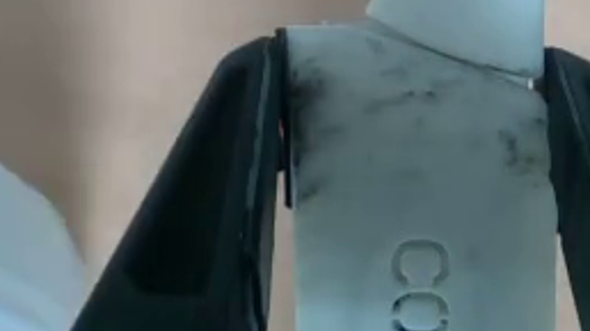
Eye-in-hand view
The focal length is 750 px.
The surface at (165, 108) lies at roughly 0.434 m from the camera.
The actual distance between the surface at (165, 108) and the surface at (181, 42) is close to 0.042 m.
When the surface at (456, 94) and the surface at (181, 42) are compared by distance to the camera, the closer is the surface at (456, 94).
